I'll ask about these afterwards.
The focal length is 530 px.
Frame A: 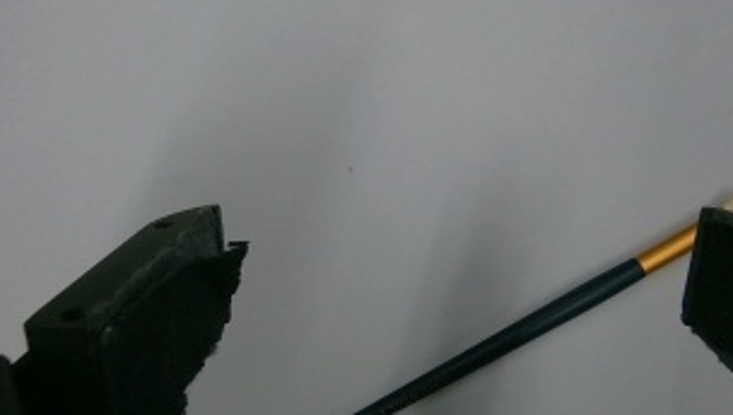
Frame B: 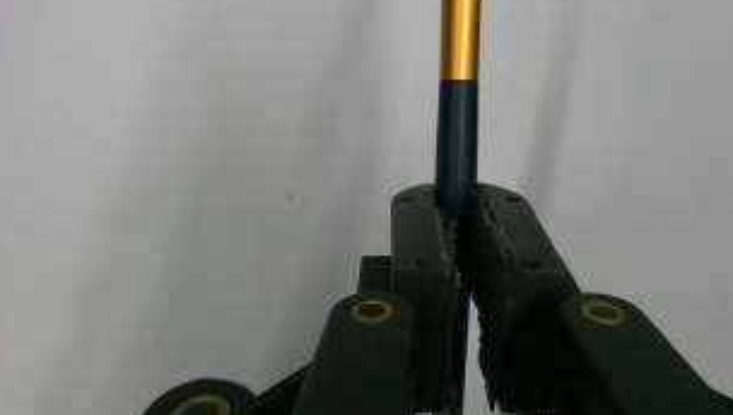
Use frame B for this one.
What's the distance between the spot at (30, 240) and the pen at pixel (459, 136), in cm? 15.7 cm
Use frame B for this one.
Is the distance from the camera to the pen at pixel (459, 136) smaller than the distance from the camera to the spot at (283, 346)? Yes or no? yes
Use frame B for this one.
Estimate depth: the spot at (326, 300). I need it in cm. 16.7 cm
